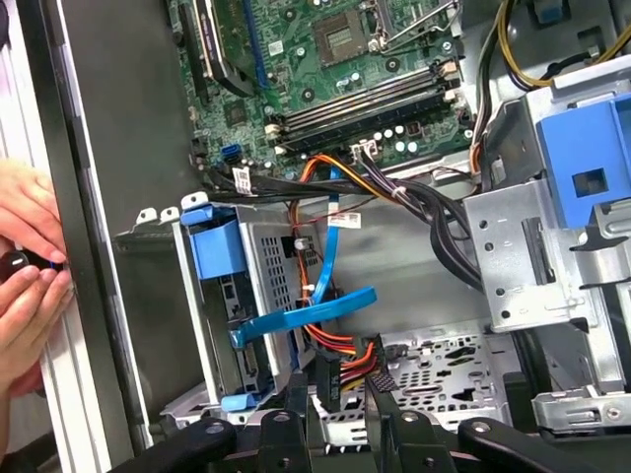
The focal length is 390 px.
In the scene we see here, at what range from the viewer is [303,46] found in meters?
0.345

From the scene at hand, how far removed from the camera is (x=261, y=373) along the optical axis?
8.70 inches

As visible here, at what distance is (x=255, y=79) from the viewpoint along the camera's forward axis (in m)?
0.338

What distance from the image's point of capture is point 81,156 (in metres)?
0.229

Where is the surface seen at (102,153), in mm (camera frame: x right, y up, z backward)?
(-138, 57, -254)

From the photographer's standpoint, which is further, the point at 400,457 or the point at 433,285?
the point at 433,285

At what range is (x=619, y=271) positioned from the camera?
152 mm

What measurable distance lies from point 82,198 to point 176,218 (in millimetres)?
57

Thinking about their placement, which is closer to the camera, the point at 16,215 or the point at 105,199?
the point at 105,199

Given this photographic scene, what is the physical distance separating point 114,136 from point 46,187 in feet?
0.772

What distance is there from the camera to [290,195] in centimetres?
29.1

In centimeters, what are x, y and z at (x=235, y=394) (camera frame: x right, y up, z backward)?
(-4.4, -8.7, -22.0)

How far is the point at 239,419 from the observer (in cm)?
21.5

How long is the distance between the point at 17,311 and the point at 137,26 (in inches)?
12.03

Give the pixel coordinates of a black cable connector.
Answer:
[328,380]

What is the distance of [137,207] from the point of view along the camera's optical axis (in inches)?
11.04

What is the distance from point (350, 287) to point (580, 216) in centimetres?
22.3

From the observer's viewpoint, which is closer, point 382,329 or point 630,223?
point 630,223
